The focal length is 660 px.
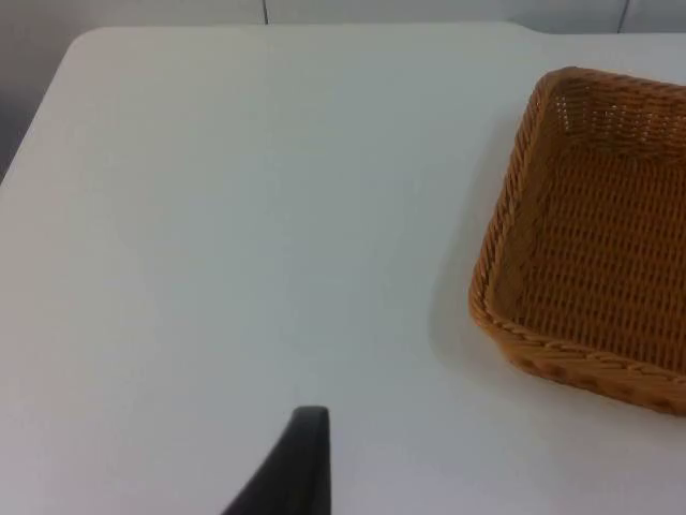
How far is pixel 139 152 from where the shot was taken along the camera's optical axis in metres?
0.60

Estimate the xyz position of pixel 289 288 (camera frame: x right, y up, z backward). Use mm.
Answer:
(-44, -14, -500)

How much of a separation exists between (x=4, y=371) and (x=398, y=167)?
1.143 ft

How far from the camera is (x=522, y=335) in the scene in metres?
0.40

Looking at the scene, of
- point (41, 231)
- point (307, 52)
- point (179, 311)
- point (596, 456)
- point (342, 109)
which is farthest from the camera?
point (307, 52)

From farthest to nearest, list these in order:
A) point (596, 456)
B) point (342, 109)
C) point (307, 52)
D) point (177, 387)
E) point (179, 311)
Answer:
point (307, 52) → point (342, 109) → point (179, 311) → point (177, 387) → point (596, 456)

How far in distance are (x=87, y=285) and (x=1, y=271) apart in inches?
2.82

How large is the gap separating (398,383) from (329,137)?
10.45 inches

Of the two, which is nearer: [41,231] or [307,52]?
[41,231]

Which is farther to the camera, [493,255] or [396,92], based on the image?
[396,92]

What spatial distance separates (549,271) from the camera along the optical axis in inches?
19.53

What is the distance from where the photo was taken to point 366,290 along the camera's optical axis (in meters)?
0.50

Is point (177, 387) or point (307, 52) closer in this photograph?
point (177, 387)

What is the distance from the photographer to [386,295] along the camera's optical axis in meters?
0.49

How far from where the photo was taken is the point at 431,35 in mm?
722

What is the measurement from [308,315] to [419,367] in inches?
3.57

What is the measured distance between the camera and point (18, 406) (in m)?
0.44

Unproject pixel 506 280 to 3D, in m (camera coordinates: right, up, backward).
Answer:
(0.109, -0.008, -0.451)

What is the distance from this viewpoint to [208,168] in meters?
0.59

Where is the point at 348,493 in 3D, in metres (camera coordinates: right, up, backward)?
(0.001, -0.135, -0.400)

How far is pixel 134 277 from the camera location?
509 mm

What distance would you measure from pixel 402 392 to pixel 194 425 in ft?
0.45

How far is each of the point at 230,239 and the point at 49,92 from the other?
0.934 ft
